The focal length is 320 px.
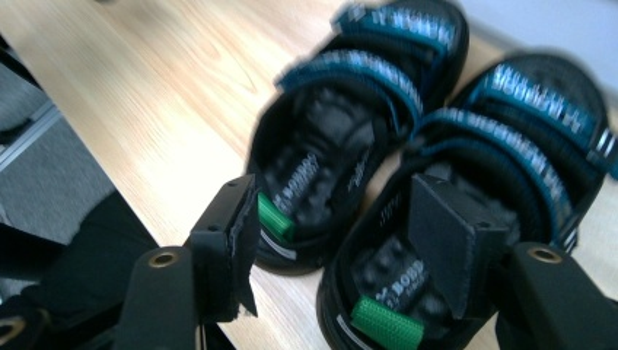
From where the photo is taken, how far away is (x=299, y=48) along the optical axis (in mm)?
241

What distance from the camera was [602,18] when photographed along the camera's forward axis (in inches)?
7.68

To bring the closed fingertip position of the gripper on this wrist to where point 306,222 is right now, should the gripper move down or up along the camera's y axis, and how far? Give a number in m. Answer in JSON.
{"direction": "down", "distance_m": 0.020}

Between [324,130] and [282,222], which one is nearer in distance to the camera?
[282,222]

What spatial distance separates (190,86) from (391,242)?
0.195 meters

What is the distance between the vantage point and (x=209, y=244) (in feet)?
0.226

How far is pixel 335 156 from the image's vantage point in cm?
18.5

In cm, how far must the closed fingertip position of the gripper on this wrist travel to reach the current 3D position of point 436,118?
5.1

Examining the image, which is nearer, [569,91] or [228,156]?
[569,91]

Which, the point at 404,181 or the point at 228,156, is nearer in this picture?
the point at 404,181

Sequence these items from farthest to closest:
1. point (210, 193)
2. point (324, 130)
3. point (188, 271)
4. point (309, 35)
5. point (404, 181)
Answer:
1. point (309, 35)
2. point (210, 193)
3. point (324, 130)
4. point (404, 181)
5. point (188, 271)

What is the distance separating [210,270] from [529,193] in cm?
10.8

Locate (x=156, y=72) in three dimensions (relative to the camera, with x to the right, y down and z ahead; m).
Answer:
(-0.127, -0.086, 0.265)

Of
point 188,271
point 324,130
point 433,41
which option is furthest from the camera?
point 324,130

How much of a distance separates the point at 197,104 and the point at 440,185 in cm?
20.9

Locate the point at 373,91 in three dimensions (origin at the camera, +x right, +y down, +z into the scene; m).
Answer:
(0.028, -0.036, 0.135)

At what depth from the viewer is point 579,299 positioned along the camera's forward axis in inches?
2.11

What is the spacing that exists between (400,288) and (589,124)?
107 mm

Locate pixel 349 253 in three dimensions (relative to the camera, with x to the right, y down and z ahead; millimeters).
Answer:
(19, 37, 149)

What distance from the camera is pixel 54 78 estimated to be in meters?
0.288

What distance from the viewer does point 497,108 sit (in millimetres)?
140

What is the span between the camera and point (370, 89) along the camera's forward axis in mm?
135

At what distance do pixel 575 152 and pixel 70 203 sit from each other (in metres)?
1.180

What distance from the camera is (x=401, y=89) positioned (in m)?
0.133

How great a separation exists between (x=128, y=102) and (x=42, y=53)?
12.7 cm

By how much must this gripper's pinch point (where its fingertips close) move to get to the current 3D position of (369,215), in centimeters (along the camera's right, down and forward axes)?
(1.9, 1.2, 3.4)

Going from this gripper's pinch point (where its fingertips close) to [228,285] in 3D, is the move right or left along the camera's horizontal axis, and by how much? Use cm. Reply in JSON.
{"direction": "left", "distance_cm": 2.7}
